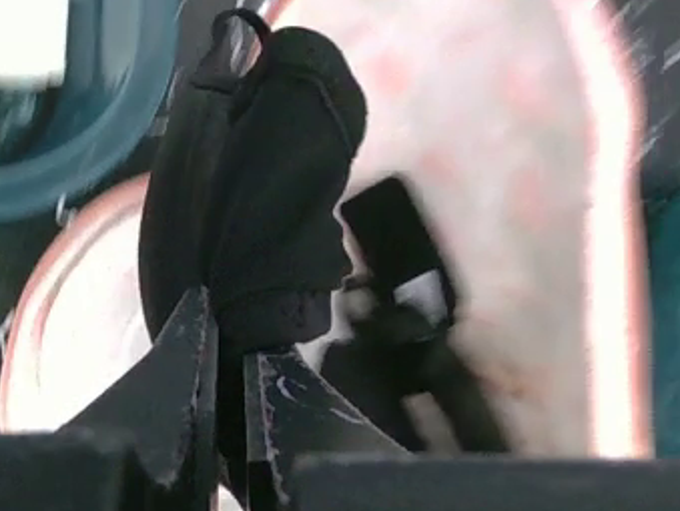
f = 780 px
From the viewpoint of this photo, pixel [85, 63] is 0.35m away.
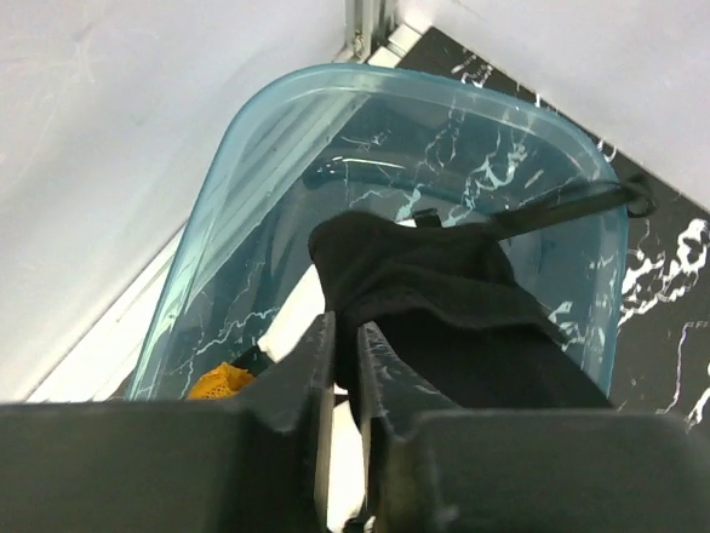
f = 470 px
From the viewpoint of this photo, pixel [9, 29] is 0.19m away.
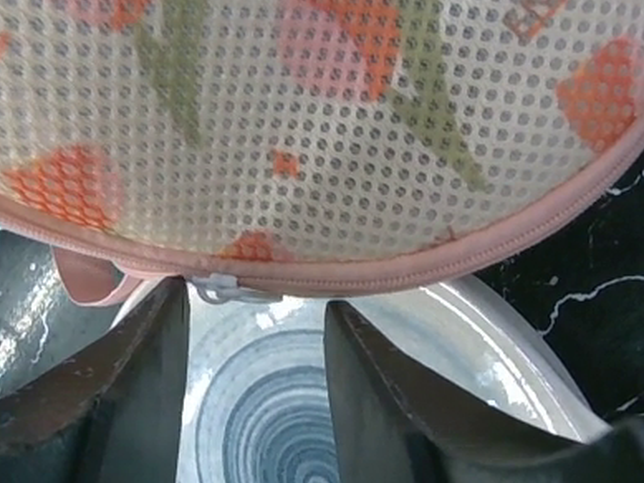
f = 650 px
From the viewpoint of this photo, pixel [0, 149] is 0.10m away.
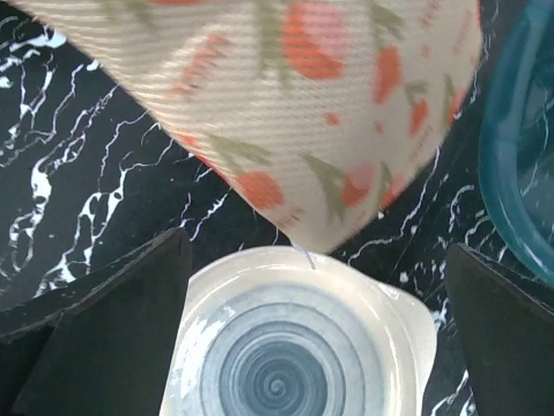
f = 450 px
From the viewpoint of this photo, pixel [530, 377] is 0.09m away.
